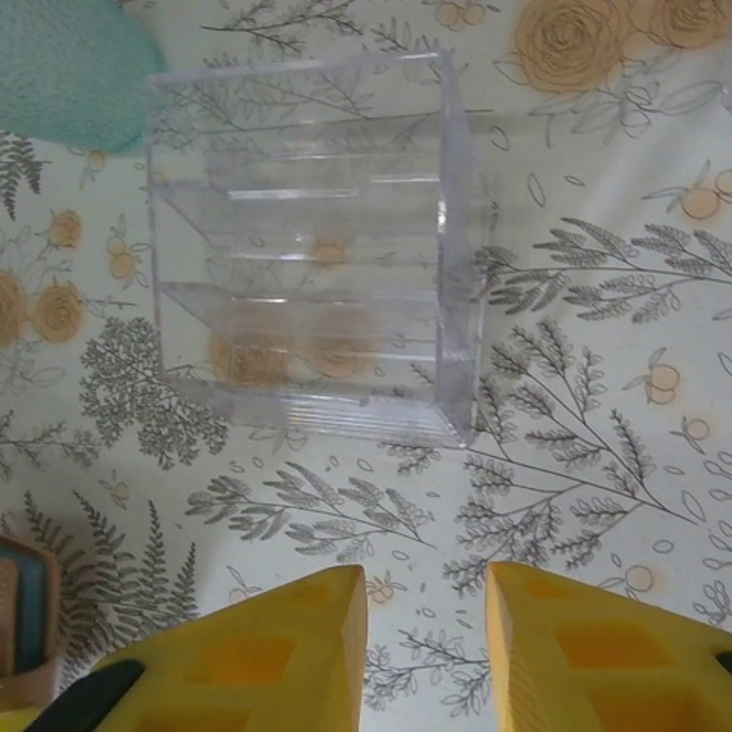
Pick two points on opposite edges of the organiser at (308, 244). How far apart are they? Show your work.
True span ≈ 11.7 cm
Edges: (153, 270), (483, 244)
Apparent span = √((483 - 153)² + (270 - 244)²) = 331 px
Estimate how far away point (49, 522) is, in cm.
27.9
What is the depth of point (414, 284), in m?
0.23
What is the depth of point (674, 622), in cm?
6.9
